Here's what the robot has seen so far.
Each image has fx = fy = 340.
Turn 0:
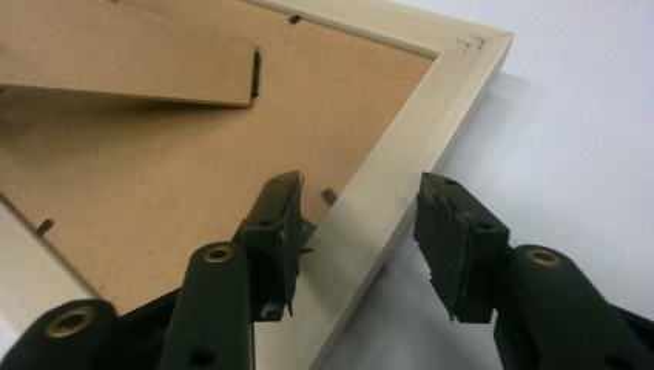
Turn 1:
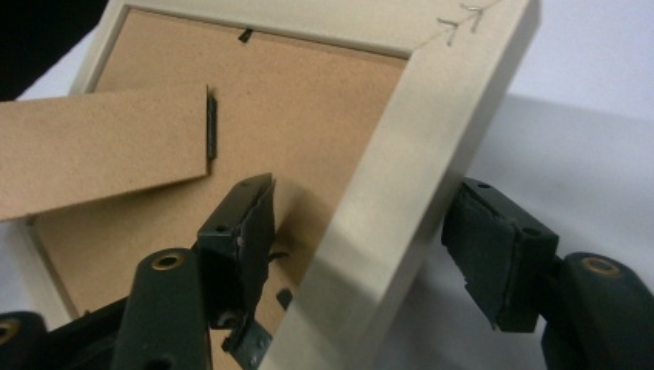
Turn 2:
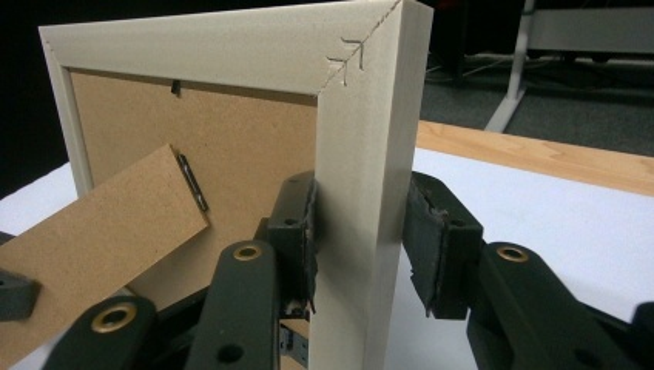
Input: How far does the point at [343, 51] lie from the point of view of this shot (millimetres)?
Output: 80
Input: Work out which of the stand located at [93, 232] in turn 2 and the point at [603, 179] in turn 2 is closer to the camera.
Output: stand located at [93, 232] in turn 2
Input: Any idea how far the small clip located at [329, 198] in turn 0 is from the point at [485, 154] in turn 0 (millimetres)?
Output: 77
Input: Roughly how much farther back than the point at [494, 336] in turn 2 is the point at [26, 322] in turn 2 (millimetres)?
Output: 103
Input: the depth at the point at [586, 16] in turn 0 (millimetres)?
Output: 185
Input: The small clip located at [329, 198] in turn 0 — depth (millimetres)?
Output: 118
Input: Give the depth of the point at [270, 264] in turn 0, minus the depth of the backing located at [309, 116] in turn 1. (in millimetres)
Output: -35
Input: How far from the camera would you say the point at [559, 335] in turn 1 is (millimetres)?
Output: 63
